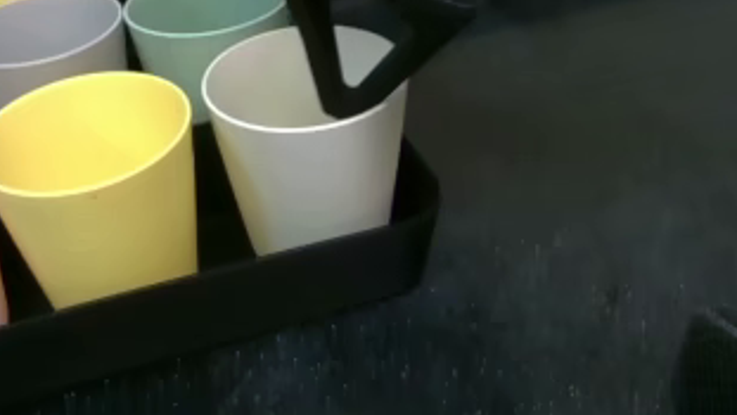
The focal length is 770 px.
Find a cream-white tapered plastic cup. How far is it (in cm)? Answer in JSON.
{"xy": [311, 162], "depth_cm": 25.8}
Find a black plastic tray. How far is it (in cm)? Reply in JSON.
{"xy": [252, 295], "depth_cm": 27.2}
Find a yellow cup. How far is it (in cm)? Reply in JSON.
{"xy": [84, 148], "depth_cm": 29.4}
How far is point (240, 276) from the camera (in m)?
0.266
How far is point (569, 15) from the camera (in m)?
0.473
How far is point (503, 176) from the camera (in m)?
0.352
